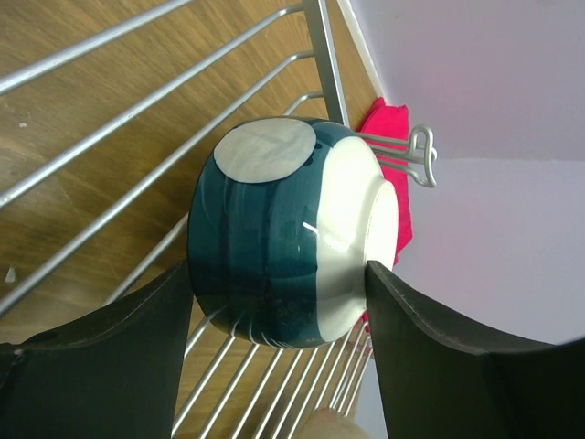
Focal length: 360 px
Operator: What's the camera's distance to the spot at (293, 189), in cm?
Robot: 12.0
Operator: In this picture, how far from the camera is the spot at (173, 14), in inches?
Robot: 7.2
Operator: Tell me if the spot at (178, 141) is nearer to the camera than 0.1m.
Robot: No
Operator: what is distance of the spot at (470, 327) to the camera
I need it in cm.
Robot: 7.4
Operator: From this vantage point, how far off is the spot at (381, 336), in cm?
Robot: 7.4
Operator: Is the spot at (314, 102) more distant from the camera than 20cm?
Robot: Yes
